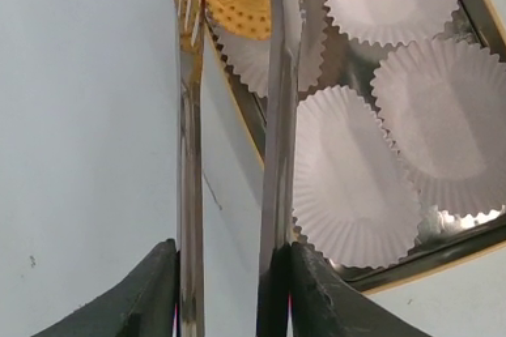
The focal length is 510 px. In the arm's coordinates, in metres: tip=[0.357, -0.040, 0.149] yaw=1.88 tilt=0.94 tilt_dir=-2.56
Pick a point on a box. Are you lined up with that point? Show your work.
Box: pixel (471, 248)
Spot straight below the gripper: (316, 229)
Offset right in the picture ≈ 0.071 m
Offset up in the picture ≈ -0.006 m
Picture right, in the arm's axes = (cos(yaw), sin(yaw)) = (cos(1.88), sin(1.88)) = (-0.304, 0.953)
Picture up, in the arm's axes = (-sin(yaw), cos(yaw)) = (-0.953, -0.304)
Move = offset right · picture right + offset up · picture up = 0.071 · (-0.304, 0.953) + (-0.006) · (-0.953, -0.304) = (-0.016, 0.069) m
Target = tip + move = (0.357, -0.040) + (-0.016, 0.069) = (0.341, 0.029) m
Distance to move = √((-0.016)² + 0.069²) = 0.071 m
Lined up (within 0.02 m)? 0.071 ≥ 0.02, so no
